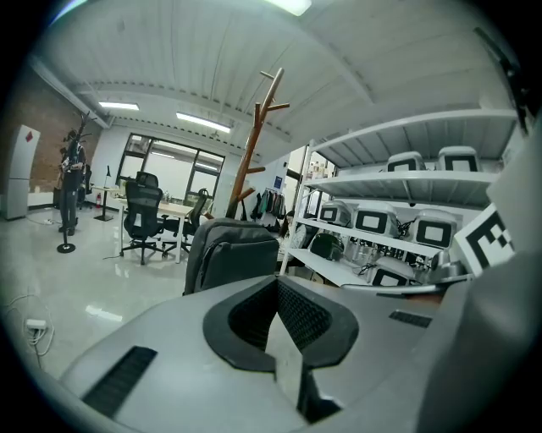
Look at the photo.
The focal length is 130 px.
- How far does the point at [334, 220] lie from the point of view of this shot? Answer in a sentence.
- Seen from the camera, the point at [334, 220] lies at a depth of 4 feet.
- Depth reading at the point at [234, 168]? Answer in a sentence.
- The point at [234, 168] has a depth from the camera of 13 feet.
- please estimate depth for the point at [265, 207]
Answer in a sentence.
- Measured from the camera, the point at [265, 207] is 13 feet away.
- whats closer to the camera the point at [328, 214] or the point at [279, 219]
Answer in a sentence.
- Between the point at [328, 214] and the point at [279, 219], the one closer to the camera is the point at [328, 214].
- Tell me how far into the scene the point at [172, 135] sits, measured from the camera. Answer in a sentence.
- From where the picture was taken, the point at [172, 135] is about 10 feet away.
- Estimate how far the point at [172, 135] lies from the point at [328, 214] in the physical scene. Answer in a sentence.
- The actual distance between the point at [328, 214] and the point at [172, 135] is close to 16 feet.
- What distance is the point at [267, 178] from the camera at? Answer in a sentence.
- The range from the camera to the point at [267, 178] is 15 feet.
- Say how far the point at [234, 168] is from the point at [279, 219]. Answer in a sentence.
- Going straight from the point at [234, 168] to the point at [279, 219] covers 8 feet.
